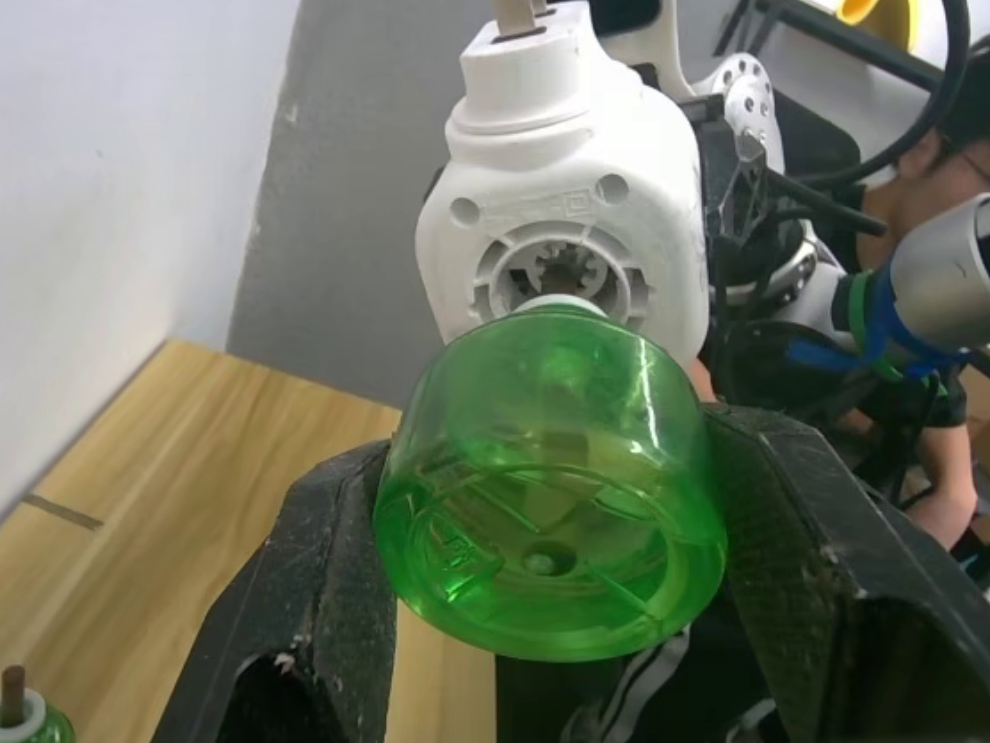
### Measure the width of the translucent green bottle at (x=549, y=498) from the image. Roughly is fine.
~0.04m

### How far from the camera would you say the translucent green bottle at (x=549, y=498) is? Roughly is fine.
~0.09m

